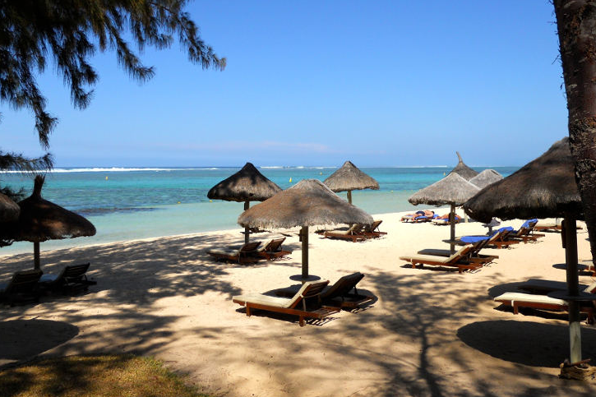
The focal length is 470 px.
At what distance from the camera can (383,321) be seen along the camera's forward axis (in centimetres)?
674

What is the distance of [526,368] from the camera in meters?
4.91

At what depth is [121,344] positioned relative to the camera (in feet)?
18.5

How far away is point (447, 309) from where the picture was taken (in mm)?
7317

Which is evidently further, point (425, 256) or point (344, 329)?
point (425, 256)

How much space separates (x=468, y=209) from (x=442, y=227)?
1433cm

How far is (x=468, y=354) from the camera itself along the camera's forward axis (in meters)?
5.31

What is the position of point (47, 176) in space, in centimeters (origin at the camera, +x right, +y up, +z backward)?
(-422, 37, -774)

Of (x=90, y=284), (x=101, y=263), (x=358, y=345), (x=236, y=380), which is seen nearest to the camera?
(x=236, y=380)

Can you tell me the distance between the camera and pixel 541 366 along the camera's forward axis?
4.95m

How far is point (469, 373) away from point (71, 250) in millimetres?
13368

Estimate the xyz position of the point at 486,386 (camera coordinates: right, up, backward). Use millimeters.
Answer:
(1768, -1769, -4449)

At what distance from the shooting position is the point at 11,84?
7.27m

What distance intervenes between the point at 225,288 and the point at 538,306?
5.36 metres

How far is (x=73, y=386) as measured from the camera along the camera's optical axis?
4.21m

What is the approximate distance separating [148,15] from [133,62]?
103cm

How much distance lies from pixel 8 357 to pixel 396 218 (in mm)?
20366

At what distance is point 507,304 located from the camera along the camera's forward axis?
287 inches

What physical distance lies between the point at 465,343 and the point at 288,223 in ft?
10.0

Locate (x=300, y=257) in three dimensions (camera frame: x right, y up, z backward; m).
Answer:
(0.06, -1.60, -12.67)

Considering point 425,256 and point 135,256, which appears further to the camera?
point 135,256

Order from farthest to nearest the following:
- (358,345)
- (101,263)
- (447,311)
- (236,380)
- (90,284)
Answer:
(101,263), (90,284), (447,311), (358,345), (236,380)

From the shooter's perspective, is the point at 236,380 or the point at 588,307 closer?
the point at 236,380
